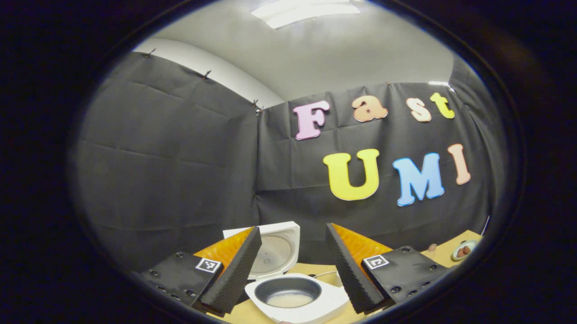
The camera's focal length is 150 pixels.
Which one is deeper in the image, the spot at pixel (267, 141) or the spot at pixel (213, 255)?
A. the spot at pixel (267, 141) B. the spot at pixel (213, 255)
A
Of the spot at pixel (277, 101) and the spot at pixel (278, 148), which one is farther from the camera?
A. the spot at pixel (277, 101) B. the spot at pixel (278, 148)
A
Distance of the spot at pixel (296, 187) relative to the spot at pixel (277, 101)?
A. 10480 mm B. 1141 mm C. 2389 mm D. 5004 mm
C
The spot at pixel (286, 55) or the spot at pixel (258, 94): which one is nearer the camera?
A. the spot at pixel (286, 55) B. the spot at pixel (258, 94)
A
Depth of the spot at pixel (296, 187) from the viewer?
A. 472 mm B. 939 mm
B
